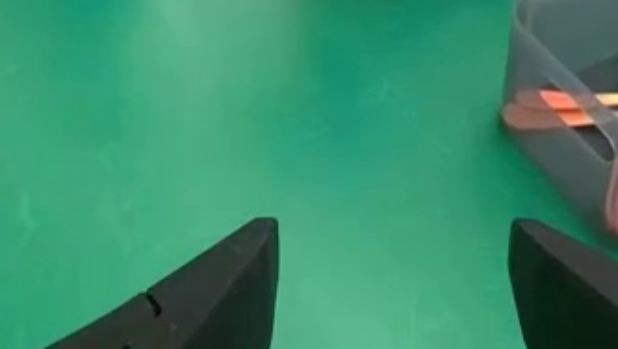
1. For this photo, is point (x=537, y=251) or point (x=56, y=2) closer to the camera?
point (x=537, y=251)
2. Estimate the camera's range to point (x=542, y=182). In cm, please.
approximately 34.1 cm
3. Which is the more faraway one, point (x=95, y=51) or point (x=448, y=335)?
point (x=95, y=51)
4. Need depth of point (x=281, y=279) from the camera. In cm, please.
approximately 31.3 cm
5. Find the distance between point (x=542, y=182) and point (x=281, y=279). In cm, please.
approximately 15.9 cm
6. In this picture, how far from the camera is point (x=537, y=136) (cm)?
approximately 33.5 cm
